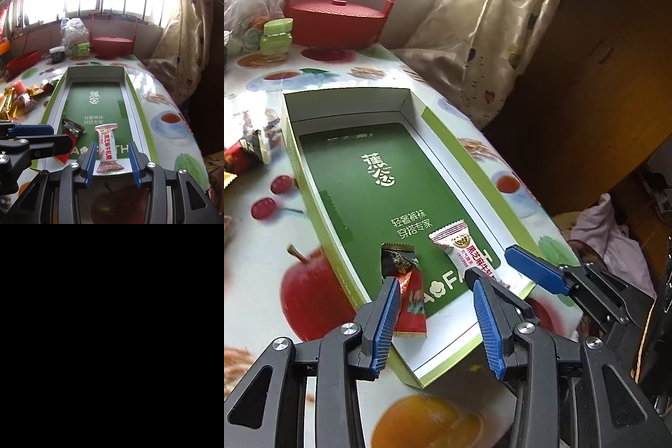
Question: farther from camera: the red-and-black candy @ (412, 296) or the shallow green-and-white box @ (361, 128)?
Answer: the shallow green-and-white box

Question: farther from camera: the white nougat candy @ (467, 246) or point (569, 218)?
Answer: point (569, 218)

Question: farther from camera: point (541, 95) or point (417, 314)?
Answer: point (541, 95)

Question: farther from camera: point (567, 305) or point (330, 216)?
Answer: point (567, 305)

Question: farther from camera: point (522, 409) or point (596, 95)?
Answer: point (596, 95)

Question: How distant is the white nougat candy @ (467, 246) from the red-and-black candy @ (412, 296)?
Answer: 6.5 cm

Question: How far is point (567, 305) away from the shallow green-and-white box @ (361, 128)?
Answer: 29.6 cm

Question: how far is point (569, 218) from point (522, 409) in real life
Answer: 97.2 cm

